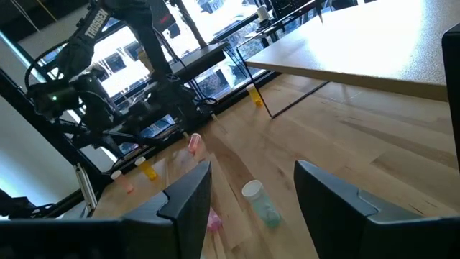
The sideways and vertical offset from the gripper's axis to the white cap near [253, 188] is 0.011 meters to the right and 0.111 meters down.
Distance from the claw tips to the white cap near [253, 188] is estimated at 0.184 meters.
